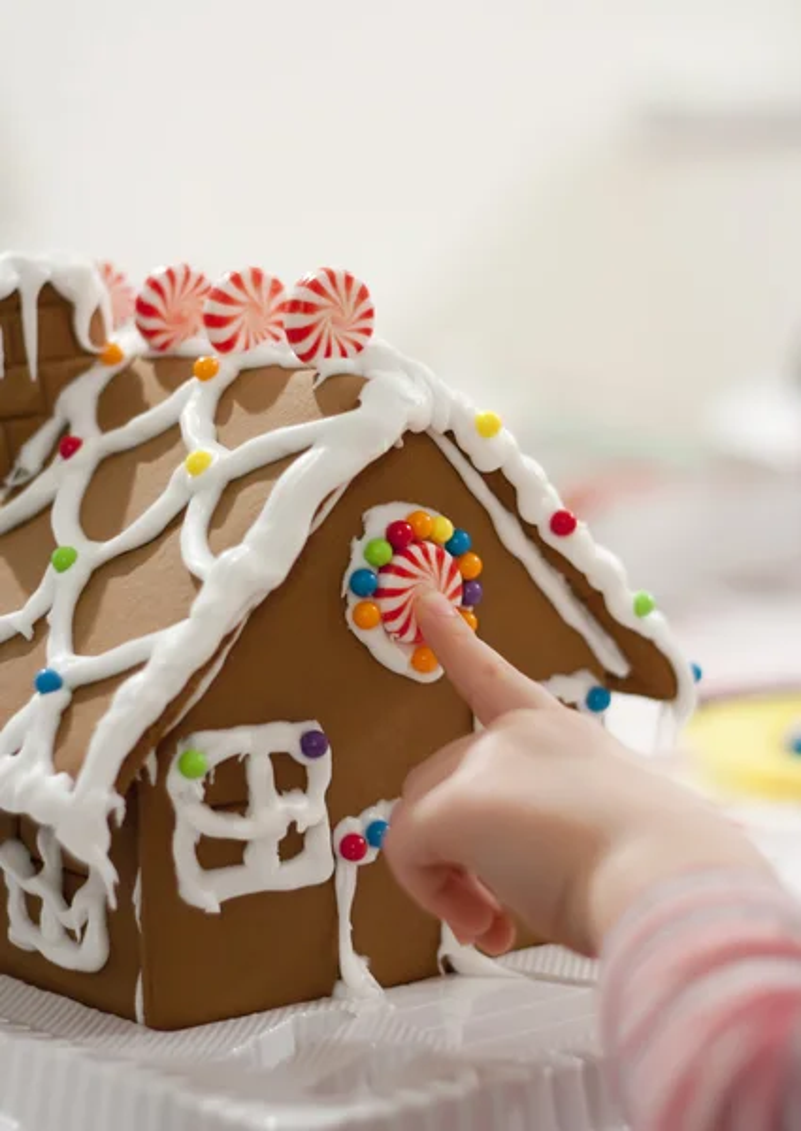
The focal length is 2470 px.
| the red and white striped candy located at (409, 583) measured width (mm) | 25 |
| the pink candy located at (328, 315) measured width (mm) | 26 |
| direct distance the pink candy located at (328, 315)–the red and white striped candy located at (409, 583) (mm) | 74 |
